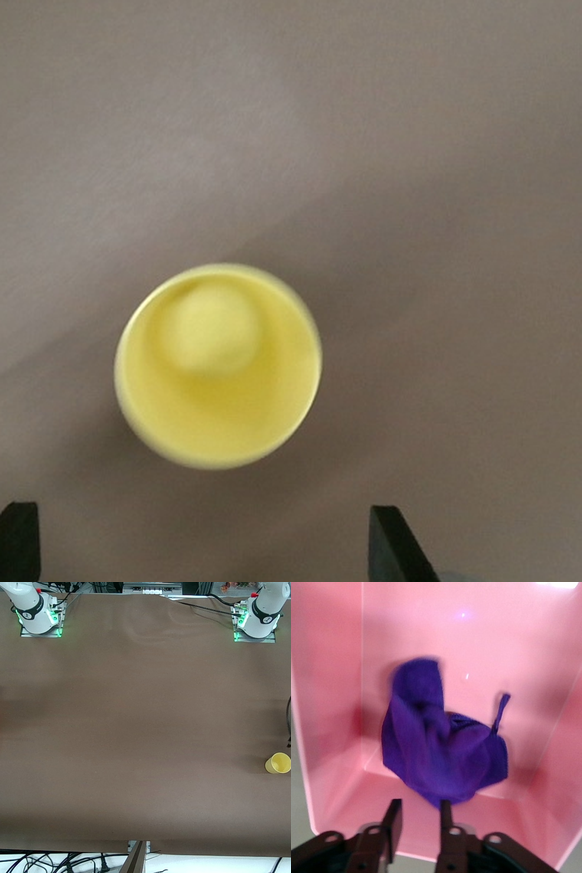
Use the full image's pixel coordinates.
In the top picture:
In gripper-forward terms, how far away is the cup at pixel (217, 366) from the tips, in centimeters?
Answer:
12.8
